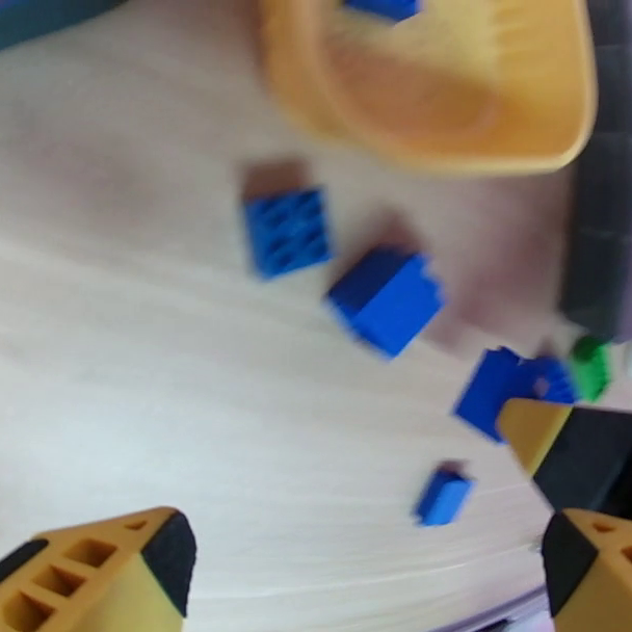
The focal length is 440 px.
Put a dot at the midpoint of the blue brick seen at <285, 225> and the small blue lego seen at <386, 299>: is the small blue lego seen at <386, 299> to the dot's right or left?
(1) left
(2) right
(2) right
With left and right reversed by mistake, which of the blue brick seen at <285, 225> or the small blue lego seen at <386, 299> would be picked as 'the one on the right'?
(1) the small blue lego
(2) the blue brick
(2) the blue brick
